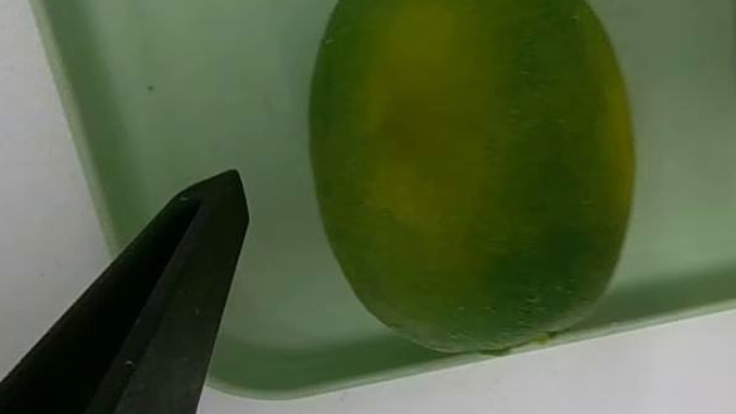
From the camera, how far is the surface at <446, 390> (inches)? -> 8.6
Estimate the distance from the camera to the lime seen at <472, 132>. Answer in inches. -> 5.5
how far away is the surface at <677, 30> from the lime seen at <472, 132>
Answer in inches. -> 3.4
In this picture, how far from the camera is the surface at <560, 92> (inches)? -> 5.6
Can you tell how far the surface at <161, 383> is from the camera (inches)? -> 3.9
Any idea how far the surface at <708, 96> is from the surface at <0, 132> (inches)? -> 6.7
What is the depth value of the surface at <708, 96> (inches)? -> 7.9
